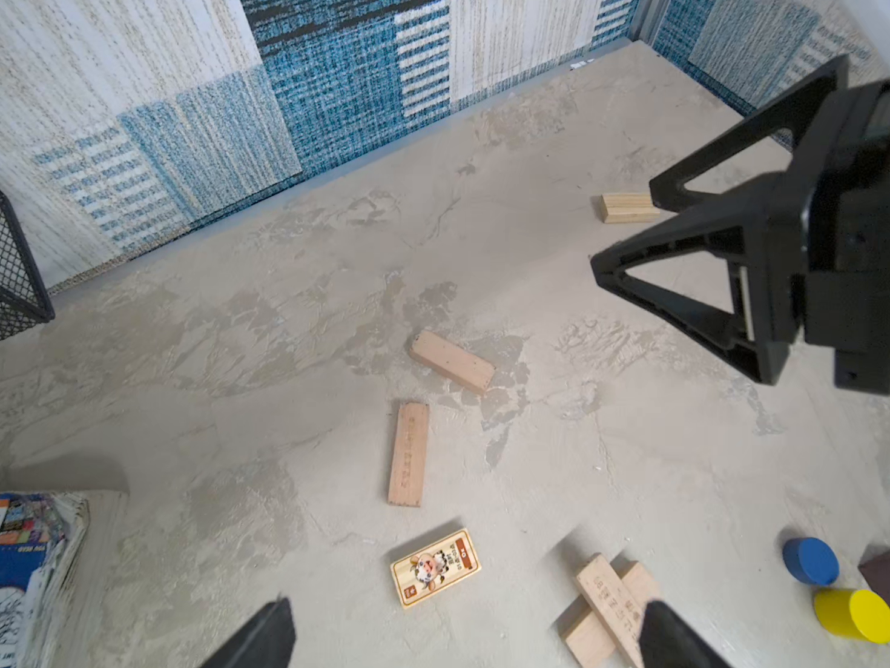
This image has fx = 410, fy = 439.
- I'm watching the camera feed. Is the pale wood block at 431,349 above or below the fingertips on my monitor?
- In the image, the pale wood block at 431,349 is above the fingertips.
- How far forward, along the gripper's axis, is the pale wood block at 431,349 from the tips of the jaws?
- 26.1 centimeters more.
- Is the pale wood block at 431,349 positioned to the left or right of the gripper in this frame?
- Going by the photo, left.
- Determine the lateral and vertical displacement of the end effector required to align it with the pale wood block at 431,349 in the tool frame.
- It's 2.8 centimeters to the left and 7.3 centimeters down in the gripper's frame.
